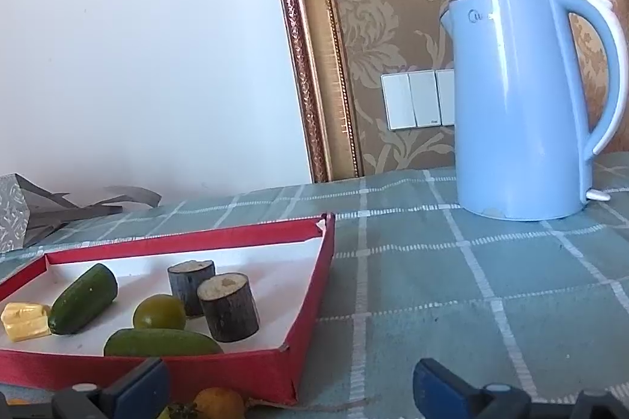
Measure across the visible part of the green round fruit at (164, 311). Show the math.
Real span ≈ 3.4 cm
Edges: (134, 311), (185, 312)
Apparent span = √((185 − 134)² + (312 − 311)²) = 51 px
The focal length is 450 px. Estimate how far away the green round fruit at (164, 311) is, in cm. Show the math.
Depth = focal length × real span ÷ apparent span = 450 × 3.4 ÷ 51 = 30.0 cm
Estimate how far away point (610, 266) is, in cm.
27.9
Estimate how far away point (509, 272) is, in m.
0.308
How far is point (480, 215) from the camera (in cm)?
42.8
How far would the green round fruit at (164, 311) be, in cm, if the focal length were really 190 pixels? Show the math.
Depth = focal length × real span ÷ apparent span = 190 × 3.4 ÷ 51 = 12.7 cm
